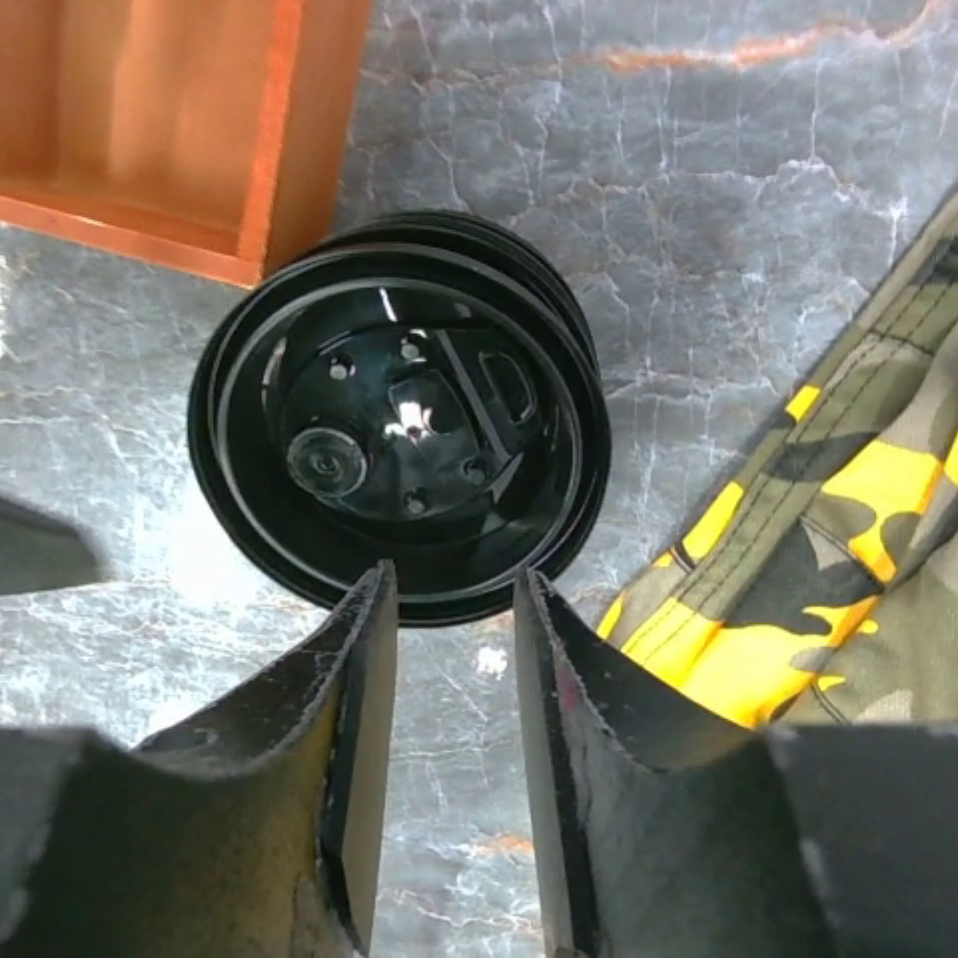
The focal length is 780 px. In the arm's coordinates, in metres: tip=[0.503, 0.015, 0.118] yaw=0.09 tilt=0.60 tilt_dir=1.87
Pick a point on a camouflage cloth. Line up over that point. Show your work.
Camouflage cloth: pixel (897, 563)
Where the gripper would land: (475, 532)
Offset right in the image ≈ 0.121 m
Offset up in the image ≈ -0.028 m
Image right, in the arm's axes = (cos(yaw), sin(yaw)) = (cos(0.09), sin(0.09)) = (0.996, 0.090)
Image up, in the arm's axes = (-sin(yaw), cos(yaw)) = (-0.090, 0.996)
Move = offset right × image right + offset up × image up = 0.121 × (0.996, 0.090) + (-0.028) × (-0.090, 0.996) = (0.123, -0.017) m
Goal = tip + move = (0.503, 0.015) + (0.123, -0.017) = (0.626, -0.002) m
Length of the move = √(0.123² + (-0.017)²) = 0.124 m
Lined up to begin with (within 0.02 m)? 0.124 ≥ 0.02, so no
